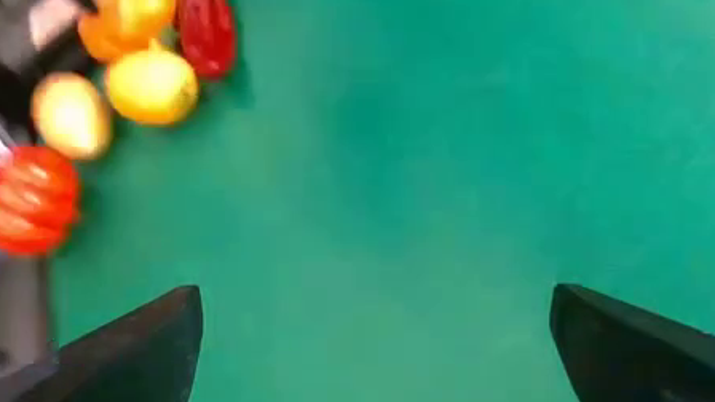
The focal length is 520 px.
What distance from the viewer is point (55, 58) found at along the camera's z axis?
531 millimetres

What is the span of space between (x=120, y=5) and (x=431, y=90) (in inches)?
10.99

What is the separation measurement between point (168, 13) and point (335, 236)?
0.852 ft

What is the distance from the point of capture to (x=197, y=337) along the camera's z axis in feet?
0.34

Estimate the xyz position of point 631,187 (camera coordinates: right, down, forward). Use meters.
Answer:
(0.140, -0.007, 0.271)

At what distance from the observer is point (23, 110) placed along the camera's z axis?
0.51 meters

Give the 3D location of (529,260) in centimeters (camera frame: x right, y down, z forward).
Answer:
(9.0, 3.2, 27.5)

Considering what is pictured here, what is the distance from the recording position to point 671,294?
0.24 metres

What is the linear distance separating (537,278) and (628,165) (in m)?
0.08

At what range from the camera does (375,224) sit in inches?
12.59

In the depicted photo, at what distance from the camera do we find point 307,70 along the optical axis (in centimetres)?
40.0

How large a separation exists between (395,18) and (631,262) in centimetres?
23.6

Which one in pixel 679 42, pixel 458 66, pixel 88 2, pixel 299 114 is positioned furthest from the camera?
pixel 88 2

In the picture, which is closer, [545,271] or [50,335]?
[545,271]

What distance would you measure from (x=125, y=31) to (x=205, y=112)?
0.324 ft

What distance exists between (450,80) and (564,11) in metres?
0.08

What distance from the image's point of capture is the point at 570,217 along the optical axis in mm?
276

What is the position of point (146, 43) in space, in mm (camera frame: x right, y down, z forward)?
(-182, -135, 440)

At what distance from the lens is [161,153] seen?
427mm

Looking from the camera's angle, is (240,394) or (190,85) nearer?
(240,394)

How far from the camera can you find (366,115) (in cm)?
35.9

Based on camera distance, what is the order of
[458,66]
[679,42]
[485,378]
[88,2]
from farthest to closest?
[88,2] > [458,66] > [679,42] > [485,378]

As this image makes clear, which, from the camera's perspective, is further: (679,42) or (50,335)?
(50,335)
